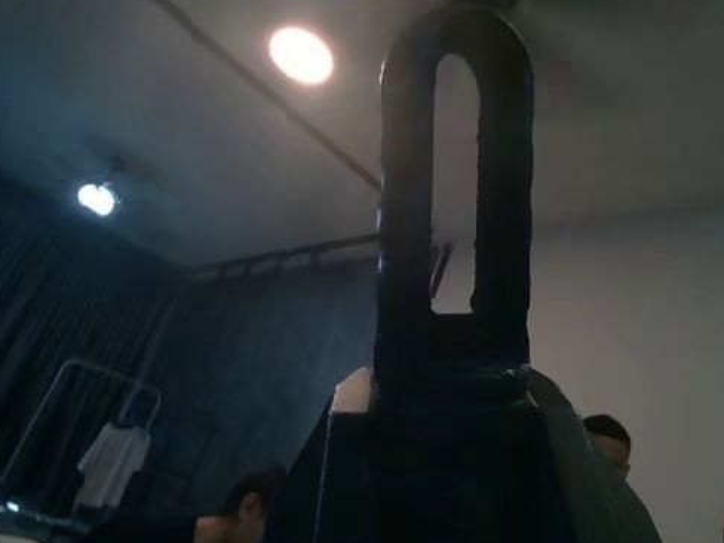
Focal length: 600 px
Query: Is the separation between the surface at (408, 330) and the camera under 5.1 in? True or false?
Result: True
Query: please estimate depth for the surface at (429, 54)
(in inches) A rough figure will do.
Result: 3 in
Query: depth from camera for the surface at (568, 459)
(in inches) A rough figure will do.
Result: 3 in
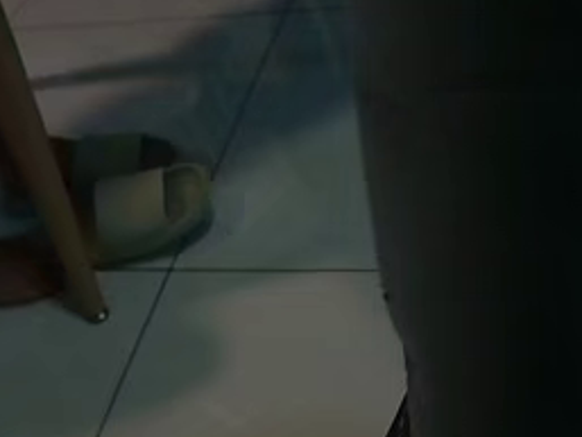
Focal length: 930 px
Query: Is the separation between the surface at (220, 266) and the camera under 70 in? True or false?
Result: True
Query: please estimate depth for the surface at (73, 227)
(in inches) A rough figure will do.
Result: 42 in
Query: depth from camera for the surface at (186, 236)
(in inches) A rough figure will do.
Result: 46 in
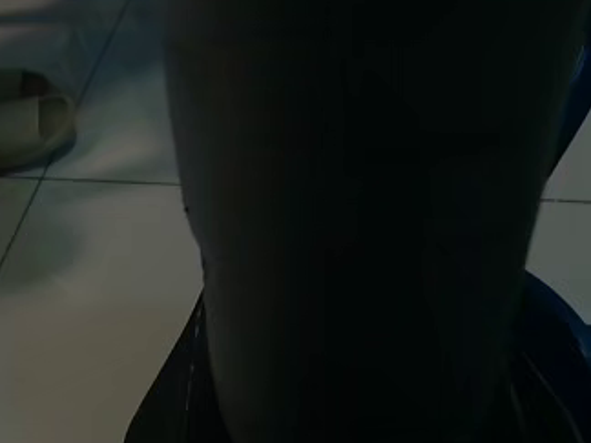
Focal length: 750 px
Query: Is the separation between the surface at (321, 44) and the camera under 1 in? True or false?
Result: False
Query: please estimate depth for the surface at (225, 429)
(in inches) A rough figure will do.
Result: 3 in
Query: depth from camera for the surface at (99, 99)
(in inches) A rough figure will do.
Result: 47 in
